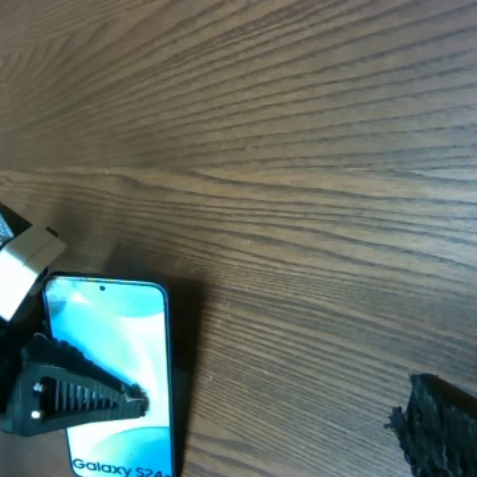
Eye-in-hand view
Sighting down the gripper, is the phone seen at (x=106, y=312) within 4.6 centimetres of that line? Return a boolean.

False

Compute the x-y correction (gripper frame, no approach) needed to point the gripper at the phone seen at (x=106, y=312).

Left 5.7 centimetres, down 7.4 centimetres

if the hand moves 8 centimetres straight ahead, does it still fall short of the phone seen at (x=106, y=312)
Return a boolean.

True

